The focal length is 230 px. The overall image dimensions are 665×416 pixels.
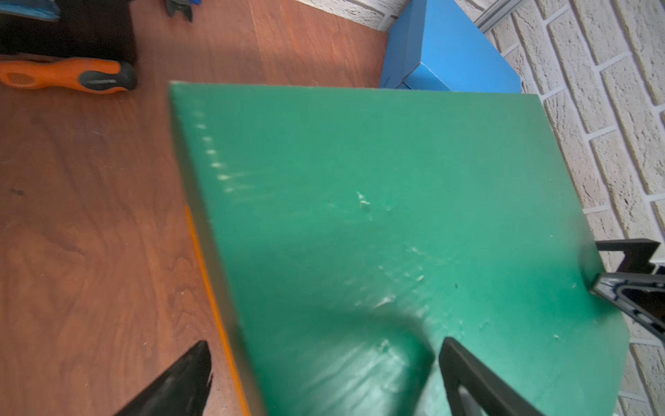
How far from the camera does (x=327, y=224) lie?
9.3 cm

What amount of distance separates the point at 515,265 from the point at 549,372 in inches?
2.52

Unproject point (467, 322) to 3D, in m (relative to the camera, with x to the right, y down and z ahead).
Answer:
(0.073, 0.055, 0.121)

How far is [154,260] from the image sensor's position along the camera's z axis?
248 millimetres

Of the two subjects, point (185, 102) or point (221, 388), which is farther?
point (221, 388)

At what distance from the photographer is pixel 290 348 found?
0.08m

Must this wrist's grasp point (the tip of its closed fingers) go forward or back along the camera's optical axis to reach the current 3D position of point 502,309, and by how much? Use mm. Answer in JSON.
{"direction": "forward", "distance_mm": 43}

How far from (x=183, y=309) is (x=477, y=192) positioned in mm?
294

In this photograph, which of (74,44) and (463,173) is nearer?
(463,173)

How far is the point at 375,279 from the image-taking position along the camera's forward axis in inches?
3.88

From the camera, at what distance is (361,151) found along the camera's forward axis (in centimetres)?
10.9

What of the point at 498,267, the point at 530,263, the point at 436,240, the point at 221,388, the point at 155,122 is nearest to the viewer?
the point at 436,240

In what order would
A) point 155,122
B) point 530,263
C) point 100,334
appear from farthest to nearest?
point 155,122 → point 100,334 → point 530,263

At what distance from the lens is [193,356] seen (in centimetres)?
8.1

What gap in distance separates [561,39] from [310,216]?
0.77 metres

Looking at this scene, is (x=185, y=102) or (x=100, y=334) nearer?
(x=185, y=102)

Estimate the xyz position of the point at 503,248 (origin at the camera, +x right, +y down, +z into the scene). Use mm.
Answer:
(114, 23, 152)

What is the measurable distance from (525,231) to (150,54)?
1.424 feet

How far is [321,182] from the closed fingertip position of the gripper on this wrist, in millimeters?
61

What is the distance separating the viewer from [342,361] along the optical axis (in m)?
0.08

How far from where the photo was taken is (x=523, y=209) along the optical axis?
177 mm

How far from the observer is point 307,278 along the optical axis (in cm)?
8.5

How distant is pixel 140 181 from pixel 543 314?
38.2 centimetres

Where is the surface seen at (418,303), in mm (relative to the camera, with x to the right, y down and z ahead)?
(41, 40, 107)

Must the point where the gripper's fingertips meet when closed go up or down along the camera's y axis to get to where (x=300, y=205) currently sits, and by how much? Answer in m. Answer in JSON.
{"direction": "up", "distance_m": 0.052}

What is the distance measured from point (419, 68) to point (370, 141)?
0.35 meters

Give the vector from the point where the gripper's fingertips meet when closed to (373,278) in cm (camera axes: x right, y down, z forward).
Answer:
(1.9, -2.3, 0.3)
